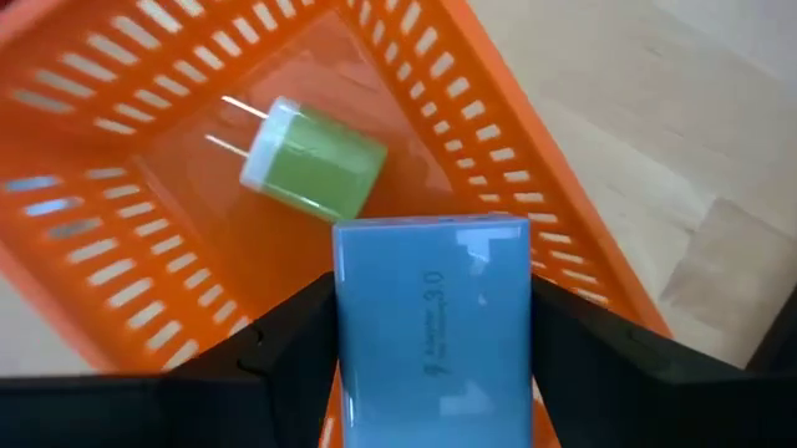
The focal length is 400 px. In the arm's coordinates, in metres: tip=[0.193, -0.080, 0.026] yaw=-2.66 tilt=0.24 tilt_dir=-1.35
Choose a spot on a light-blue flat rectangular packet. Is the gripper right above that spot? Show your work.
Light-blue flat rectangular packet: pixel (432, 326)
Spot straight below the gripper: (436, 290)
Gap right in the picture ≈ -0.004 m
Gap up in the picture ≈ -0.001 m
Picture right, in the arm's axes = (cos(yaw), sin(yaw)) = (cos(-2.66), sin(-2.66)) = (-0.886, -0.463)
Picture up, in the arm's axes = (-sin(yaw), cos(yaw)) = (0.463, -0.886)
Move = gap right · picture right + gap up · picture up = -0.004 · (-0.886, -0.463) + (-0.001) · (0.463, -0.886) = (0.003, 0.003) m
Goal = tip + move = (0.193, -0.080) + (0.003, 0.003) = (0.196, -0.077) m
Distance to move = √(0.003² + 0.003²) = 0.004 m
Lined up (within 0.02 m)? 0.004 < 0.02, so yes
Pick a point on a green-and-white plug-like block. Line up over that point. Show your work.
Green-and-white plug-like block: pixel (313, 163)
Spot straight below the gripper: (436, 290)
Gap right in the picture ≈ -0.036 m
Gap up in the picture ≈ 0.035 m
Picture right, in the arm's axes = (cos(yaw), sin(yaw)) = (cos(-2.66), sin(-2.66)) = (-0.886, -0.463)
Picture up, in the arm's axes = (-sin(yaw), cos(yaw)) = (0.463, -0.886)
Move = gap right · picture right + gap up · picture up = -0.036 · (-0.886, -0.463) + 0.035 · (0.463, -0.886) = (0.048, -0.014) m
Goal = tip + move = (0.193, -0.080) + (0.048, -0.014) = (0.241, -0.094) m
Distance to move = √(0.048² + (-0.014)²) = 0.050 m
Already lined up (within 0.02 m)? 0.050 ≥ 0.02, so no
